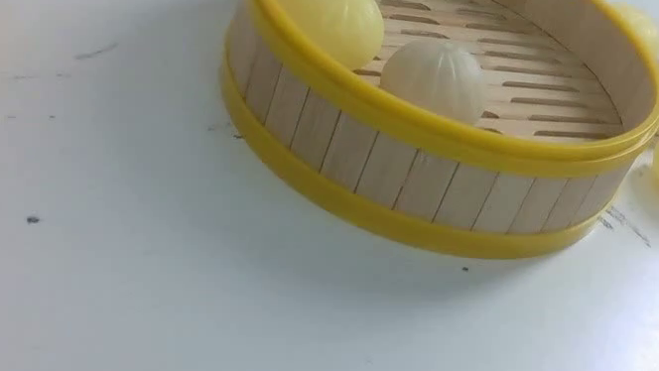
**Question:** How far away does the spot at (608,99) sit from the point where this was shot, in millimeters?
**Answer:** 486 millimeters.

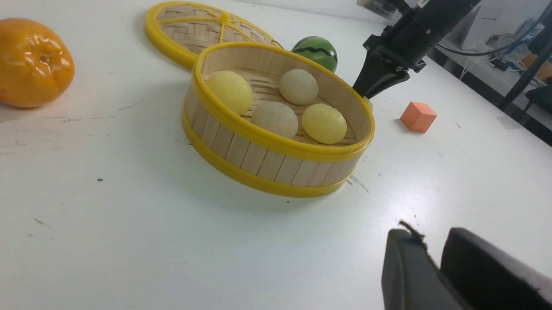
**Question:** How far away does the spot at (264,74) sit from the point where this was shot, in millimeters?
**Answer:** 535 millimeters.

